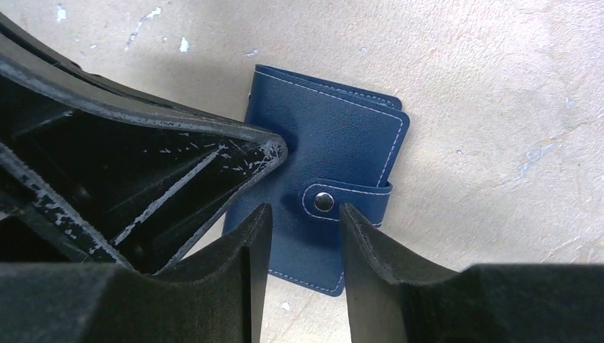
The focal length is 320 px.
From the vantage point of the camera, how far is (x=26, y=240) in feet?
0.287

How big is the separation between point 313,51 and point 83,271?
0.477 feet

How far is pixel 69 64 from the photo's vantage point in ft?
0.325

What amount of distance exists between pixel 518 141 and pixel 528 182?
0.89 inches

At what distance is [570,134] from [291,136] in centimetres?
13.5

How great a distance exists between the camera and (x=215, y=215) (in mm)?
130

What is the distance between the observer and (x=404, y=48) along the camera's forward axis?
152 mm

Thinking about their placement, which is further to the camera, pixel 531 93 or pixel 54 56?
pixel 531 93

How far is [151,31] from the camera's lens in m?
0.169

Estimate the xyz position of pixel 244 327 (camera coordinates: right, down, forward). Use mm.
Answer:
(-15, 41, 83)

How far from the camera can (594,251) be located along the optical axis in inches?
6.41

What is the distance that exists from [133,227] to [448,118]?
0.482 feet

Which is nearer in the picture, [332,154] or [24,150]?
[24,150]

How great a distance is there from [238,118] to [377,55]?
3.10 inches

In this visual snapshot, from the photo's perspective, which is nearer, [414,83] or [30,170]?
[30,170]

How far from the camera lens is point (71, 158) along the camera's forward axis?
0.305ft

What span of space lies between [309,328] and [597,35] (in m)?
0.216

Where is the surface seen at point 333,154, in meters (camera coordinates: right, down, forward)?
(0.016, -0.008, 0.155)

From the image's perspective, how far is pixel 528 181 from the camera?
0.159 m

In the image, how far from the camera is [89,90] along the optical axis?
0.294ft

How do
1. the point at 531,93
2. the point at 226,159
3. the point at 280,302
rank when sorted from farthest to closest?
the point at 280,302 → the point at 531,93 → the point at 226,159

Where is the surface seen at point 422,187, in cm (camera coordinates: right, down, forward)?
(6.5, 0.9, 16.8)

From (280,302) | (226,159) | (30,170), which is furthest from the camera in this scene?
(280,302)
